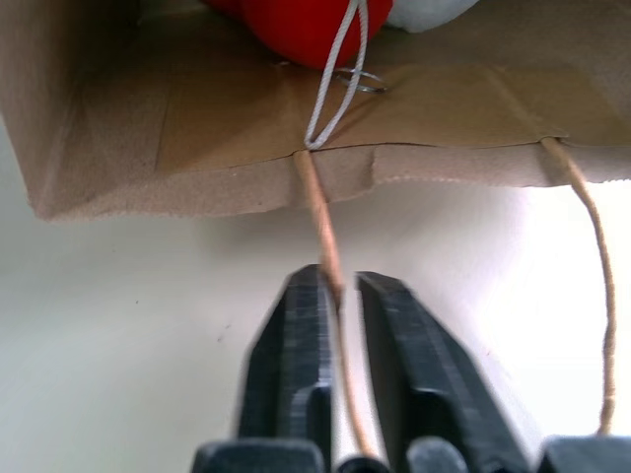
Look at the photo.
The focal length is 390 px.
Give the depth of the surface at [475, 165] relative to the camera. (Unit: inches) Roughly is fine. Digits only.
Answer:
4
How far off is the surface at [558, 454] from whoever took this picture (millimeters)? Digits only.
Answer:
50
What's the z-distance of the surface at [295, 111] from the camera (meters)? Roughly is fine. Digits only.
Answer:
0.12
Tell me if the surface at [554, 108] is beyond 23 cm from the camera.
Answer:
nope
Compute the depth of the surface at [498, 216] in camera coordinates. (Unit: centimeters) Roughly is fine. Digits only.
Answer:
15
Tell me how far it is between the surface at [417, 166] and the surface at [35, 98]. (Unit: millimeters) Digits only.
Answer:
102
